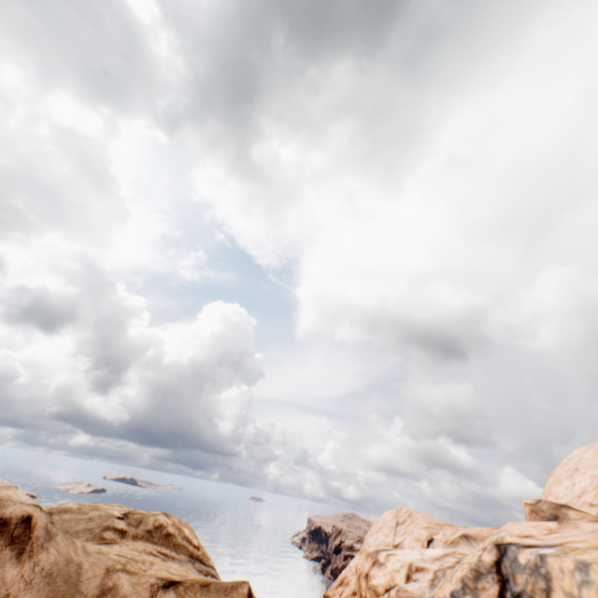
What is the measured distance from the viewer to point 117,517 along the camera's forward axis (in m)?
9.32

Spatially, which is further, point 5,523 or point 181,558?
point 181,558

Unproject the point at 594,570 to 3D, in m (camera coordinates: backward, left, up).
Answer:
(-12.81, -12.67, -11.63)

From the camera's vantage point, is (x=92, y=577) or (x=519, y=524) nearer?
(x=92, y=577)

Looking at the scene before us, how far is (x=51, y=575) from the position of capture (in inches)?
223

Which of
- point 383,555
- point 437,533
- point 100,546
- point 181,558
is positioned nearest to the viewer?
point 100,546

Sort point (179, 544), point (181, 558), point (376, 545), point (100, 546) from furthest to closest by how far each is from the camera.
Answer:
1. point (376, 545)
2. point (179, 544)
3. point (181, 558)
4. point (100, 546)

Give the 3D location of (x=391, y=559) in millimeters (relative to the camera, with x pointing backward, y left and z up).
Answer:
(-25281, -7782, -22003)

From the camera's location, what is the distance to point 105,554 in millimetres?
6836

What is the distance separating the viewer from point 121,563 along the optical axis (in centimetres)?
654

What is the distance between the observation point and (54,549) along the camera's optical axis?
6.21 m

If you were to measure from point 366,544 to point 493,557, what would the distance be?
54929 millimetres

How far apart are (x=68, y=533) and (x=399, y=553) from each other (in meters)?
27.1

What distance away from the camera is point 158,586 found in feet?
19.7

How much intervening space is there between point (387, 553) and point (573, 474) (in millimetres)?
27348

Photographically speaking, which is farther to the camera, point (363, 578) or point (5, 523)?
point (363, 578)

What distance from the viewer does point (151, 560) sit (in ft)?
24.4

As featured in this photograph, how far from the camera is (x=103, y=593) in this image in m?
5.61

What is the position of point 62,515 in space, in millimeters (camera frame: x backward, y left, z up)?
(-9211, 7297, -6664)

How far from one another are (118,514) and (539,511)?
44.8 meters

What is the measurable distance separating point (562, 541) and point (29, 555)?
23.4 meters

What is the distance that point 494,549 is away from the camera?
57.4 ft

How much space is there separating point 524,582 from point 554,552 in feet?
7.25
